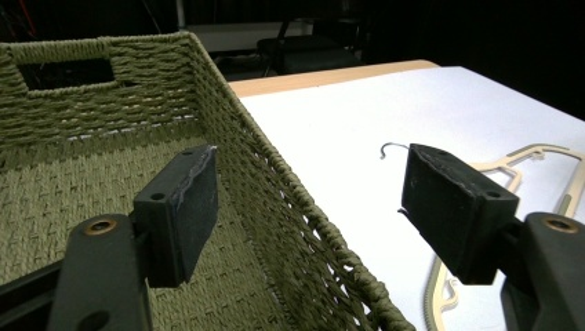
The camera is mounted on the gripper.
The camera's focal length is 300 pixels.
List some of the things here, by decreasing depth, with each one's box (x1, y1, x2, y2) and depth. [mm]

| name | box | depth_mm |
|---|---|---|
| black chair | [257, 0, 364, 76] | 1588 |
| beige clothes hanger | [424, 143, 585, 331] | 238 |
| green woven basket | [0, 33, 413, 330] | 226 |

